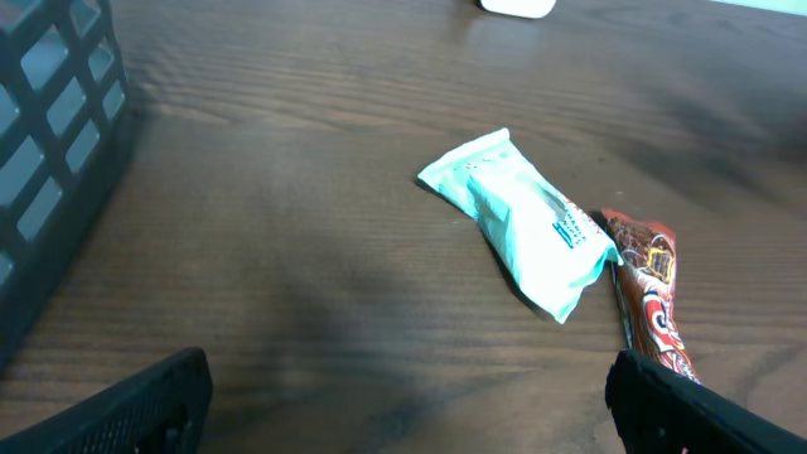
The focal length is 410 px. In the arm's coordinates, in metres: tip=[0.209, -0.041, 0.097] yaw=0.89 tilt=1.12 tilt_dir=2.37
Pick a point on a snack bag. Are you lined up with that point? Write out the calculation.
Snack bag: at (552, 246)
Where the gripper would land if it went straight down: (354, 449)
Offset right in the image ≈ 0.099 m
Offset up in the image ≈ 0.100 m
Image right, in the arm's axes = (cos(yaw), sin(yaw)) = (cos(0.89), sin(0.89)) = (0.629, 0.777)
Image up, in the arm's axes = (-sin(yaw), cos(yaw)) = (-0.777, 0.629)
Move = offset right × image right + offset up × image up = 0.099 × (0.629, 0.777) + 0.100 × (-0.777, 0.629) = (-0.015, 0.140) m
New position = tip + move = (0.209, -0.041) + (-0.015, 0.140) = (0.194, 0.099) m
Distance to move = √((-0.015)² + 0.140²) = 0.141 m
Lined up (within 0.02 m)? 0.141 ≥ 0.02, so no
